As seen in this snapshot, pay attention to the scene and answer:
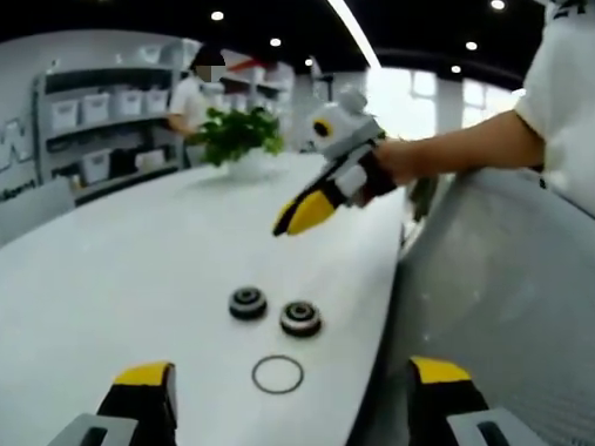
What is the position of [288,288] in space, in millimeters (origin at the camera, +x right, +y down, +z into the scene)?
(-12, 83, 311)

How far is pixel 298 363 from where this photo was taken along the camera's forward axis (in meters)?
0.200

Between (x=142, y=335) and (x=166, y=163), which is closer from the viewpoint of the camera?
(x=142, y=335)

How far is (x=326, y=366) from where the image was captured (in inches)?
7.73

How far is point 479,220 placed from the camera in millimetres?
234

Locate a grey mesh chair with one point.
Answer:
(513,311)

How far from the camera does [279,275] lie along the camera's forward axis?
1.116 feet

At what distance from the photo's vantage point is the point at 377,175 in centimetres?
29.4

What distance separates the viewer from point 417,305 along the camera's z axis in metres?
0.275

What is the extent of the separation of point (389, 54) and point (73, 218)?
5.531 m

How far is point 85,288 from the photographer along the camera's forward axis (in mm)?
281

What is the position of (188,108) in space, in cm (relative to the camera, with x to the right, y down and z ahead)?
(-72.0, -79.4, 145.0)

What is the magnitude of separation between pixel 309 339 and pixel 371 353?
6.4cm

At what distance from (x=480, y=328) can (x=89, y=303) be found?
46.7 cm

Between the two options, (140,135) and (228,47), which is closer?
(140,135)

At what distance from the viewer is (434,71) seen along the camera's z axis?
12.398 ft

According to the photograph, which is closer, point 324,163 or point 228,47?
point 324,163

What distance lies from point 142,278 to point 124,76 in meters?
2.584
